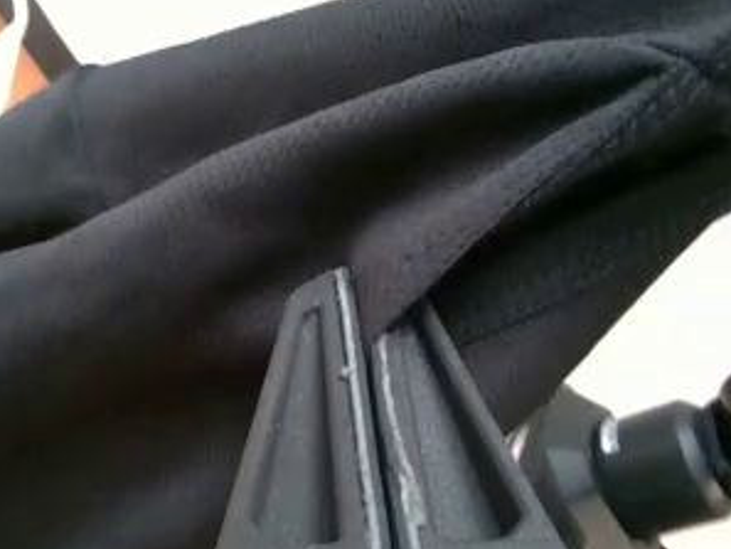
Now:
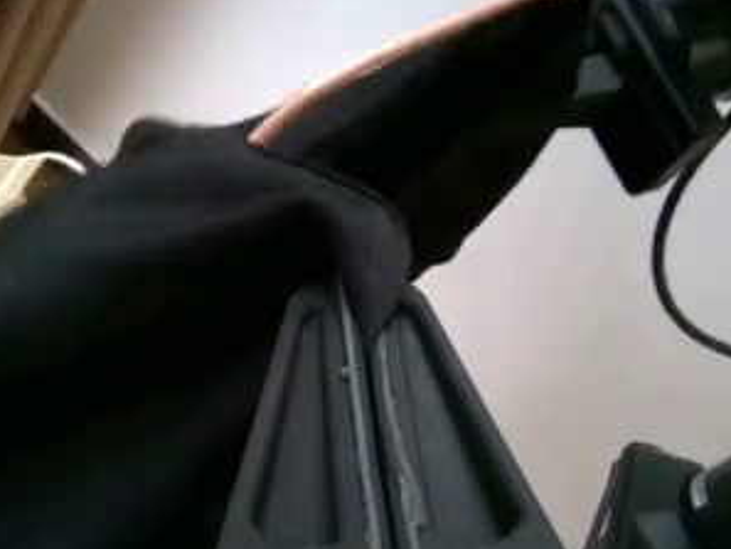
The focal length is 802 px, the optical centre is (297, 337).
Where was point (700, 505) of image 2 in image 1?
[610, 451]
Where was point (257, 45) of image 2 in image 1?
out of view
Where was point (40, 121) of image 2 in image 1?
out of view
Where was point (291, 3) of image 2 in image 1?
out of view
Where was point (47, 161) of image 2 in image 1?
out of view
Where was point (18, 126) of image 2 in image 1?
out of view
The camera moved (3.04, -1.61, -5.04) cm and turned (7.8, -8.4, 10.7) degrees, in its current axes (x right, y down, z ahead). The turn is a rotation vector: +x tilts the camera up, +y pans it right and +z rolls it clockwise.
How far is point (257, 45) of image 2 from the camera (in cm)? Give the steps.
In image 1: out of view, so can't triangulate
Depth by eye: about 134.9 cm
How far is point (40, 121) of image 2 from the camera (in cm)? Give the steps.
In image 1: out of view, so can't triangulate
Depth by eye: about 157.4 cm
